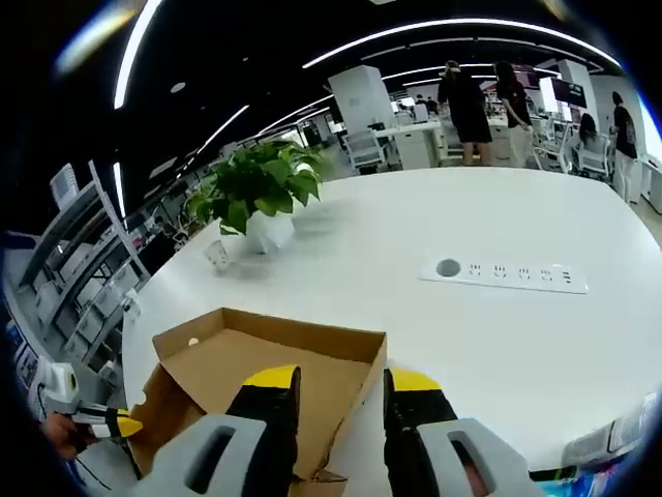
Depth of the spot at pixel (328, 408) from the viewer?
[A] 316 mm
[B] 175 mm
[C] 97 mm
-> B
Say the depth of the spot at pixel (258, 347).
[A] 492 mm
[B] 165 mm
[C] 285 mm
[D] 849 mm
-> C
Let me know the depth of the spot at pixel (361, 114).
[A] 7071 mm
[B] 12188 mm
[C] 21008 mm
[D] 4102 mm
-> D
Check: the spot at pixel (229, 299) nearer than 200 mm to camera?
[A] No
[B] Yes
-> A
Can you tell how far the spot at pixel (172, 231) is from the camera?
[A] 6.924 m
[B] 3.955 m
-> B
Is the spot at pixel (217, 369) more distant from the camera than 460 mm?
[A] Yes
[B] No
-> B
